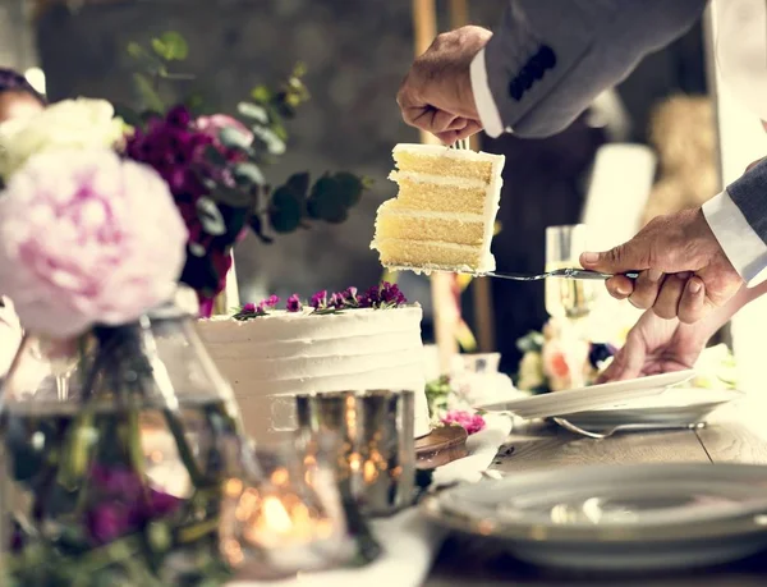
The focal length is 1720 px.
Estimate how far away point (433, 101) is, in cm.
153.0
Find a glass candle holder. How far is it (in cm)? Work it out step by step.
Position in the image: (286, 514)
Opposite edges: (261, 579), (315, 439)
Size in pixels = sqrt((315 - 261)**2 + (579 - 439)**2) = 150 px
Real size ~ 8.8 cm
Depth = focal length * real size / size in pixels = 1720 * 8.8 / 150 = 100.9 cm
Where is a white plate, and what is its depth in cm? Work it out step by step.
Position in the image: (587, 395)
Opposite edges: (477, 408), (694, 372)
Size in pixels = sqrt((694 - 477)**2 + (408 - 372)**2) = 220 px
Real size ~ 19.8 cm
Depth = focal length * real size / size in pixels = 1720 * 19.8 / 220 = 154.8 cm
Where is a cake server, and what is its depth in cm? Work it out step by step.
Position in the image: (559, 275)
Opposite edges: (481, 275), (638, 274)
Size in pixels = sqrt((638 - 481)**2 + (275 - 274)**2) = 157 px
Real size ~ 13.9 cm
Depth = focal length * real size / size in pixels = 1720 * 13.9 / 157 = 152.3 cm
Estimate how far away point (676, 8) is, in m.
1.387
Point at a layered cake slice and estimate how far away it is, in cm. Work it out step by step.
Position in the image: (440, 210)
Opposite edges: (409, 269), (472, 151)
Size in pixels = sqrt((472 - 409)**2 + (269 - 151)**2) = 134 px
Real size ~ 11.9 cm
Depth = focal length * real size / size in pixels = 1720 * 11.9 / 134 = 152.7 cm
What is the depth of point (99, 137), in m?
1.069
